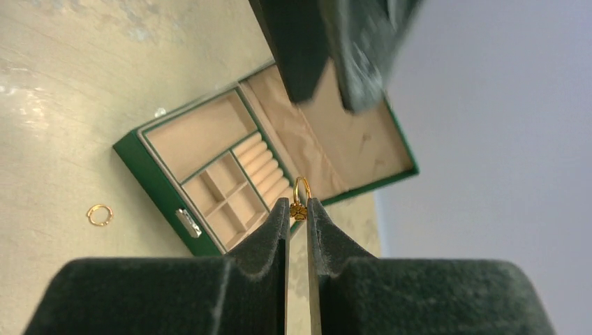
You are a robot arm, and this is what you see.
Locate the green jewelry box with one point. (155,181)
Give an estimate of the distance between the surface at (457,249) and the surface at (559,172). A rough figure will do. 238 mm
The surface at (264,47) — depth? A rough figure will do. 574 mm
